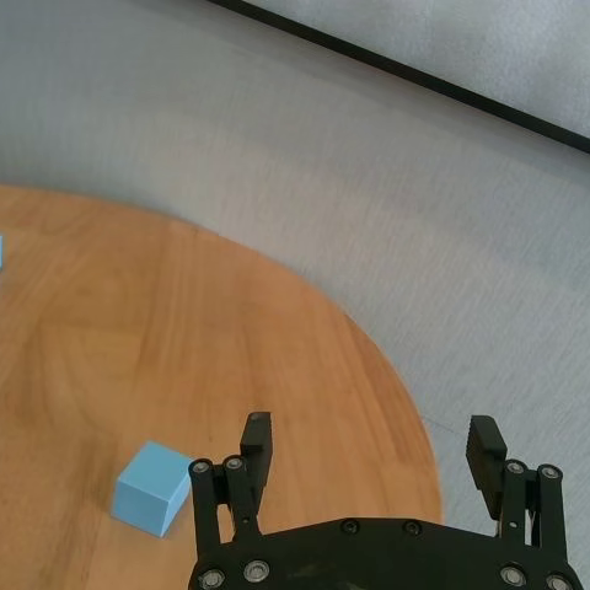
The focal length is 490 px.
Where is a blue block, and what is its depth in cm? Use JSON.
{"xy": [153, 488], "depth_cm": 24.4}
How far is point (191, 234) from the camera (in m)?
0.568
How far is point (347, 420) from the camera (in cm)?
38.3
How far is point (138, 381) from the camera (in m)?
0.344
